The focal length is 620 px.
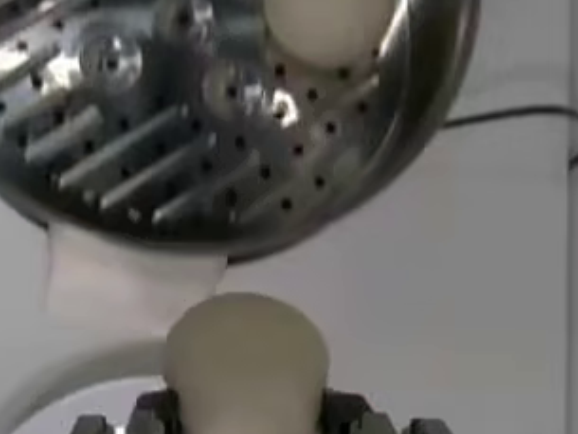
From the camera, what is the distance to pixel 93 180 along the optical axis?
0.341 m

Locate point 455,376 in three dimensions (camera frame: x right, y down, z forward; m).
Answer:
(0.136, 0.132, 0.524)

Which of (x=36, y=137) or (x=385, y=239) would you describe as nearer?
(x=36, y=137)

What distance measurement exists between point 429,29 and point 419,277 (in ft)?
0.775

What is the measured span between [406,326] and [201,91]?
0.271 meters

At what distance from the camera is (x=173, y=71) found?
361 millimetres

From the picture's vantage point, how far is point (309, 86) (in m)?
0.378

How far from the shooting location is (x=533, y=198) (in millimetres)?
564

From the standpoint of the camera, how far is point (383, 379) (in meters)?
0.510

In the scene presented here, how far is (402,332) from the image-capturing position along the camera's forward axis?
1.707 feet

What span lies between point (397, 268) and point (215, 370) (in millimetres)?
331

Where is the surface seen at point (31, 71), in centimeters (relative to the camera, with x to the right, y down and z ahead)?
(-14.6, -8.3, 34.2)

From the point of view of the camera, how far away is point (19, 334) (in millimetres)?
453

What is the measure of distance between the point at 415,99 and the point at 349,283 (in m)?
0.205

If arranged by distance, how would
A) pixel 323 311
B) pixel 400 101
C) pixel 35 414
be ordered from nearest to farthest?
pixel 400 101
pixel 35 414
pixel 323 311

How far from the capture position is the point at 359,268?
0.521 m

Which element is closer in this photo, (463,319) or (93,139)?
(93,139)

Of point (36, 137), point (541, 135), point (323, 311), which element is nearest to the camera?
point (36, 137)

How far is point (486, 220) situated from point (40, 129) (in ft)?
1.235

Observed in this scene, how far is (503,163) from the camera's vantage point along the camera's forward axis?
0.564 m

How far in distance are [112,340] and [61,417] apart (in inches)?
2.76

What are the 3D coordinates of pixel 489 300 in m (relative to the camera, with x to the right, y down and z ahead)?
(0.167, 0.071, 0.541)

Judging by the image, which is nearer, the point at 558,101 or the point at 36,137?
the point at 36,137
